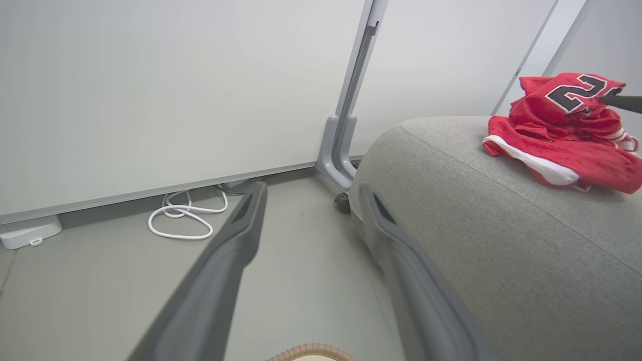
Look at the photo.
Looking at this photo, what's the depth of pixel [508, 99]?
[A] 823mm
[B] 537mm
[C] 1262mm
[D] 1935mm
[C] 1262mm
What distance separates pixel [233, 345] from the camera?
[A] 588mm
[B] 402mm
[B] 402mm
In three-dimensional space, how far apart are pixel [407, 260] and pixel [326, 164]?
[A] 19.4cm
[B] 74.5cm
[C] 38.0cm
[B] 74.5cm
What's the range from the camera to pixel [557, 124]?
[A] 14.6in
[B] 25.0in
[A] 14.6in
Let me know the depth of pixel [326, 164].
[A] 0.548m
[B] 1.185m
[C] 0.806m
[C] 0.806m
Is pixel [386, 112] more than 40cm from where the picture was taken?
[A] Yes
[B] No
[A] Yes
